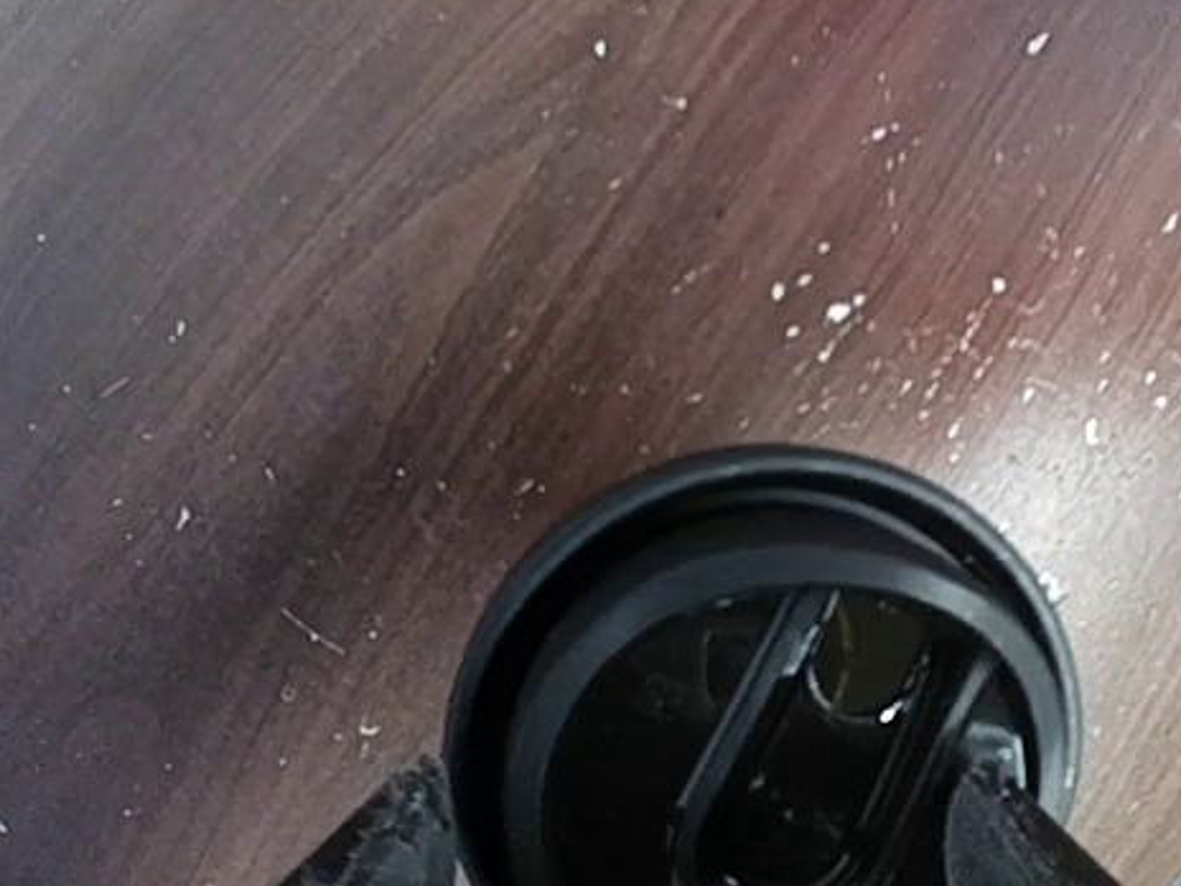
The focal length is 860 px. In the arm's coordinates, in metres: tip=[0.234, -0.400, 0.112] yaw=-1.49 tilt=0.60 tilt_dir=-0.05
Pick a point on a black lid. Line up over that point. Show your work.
Black lid: at (731, 686)
Going straight down, the gripper lands at: (699, 819)
Gap right in the image ~ 0.004 m
Gap up in the image ~ 0.017 m
Image right, in the arm's axes = (cos(yaw), sin(yaw)) = (cos(-1.49), sin(-1.49)) = (0.081, -0.997)
Image up, in the arm's axes = (-sin(yaw), cos(yaw)) = (0.997, 0.081)
Move = gap right * image right + gap up * image up = 0.004 * (0.081, -0.997) + 0.017 * (0.997, 0.081) = (0.017, -0.003) m
New position = tip + move = (0.234, -0.400) + (0.017, -0.003) = (0.251, -0.403) m
Distance to move = sqrt(0.017**2 + (-0.003)**2) = 0.017 m
Lined up already (within 0.02 m)? 0.017 < 0.02, so yes
